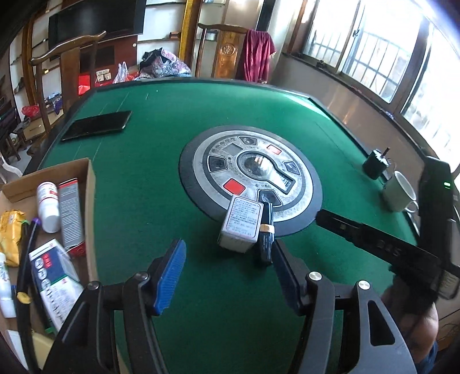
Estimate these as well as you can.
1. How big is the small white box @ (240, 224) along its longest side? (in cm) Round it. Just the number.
5
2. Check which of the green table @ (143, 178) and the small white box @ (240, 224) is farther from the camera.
green table
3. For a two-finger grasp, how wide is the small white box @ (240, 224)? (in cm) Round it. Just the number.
3
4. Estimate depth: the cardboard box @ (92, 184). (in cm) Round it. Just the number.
17
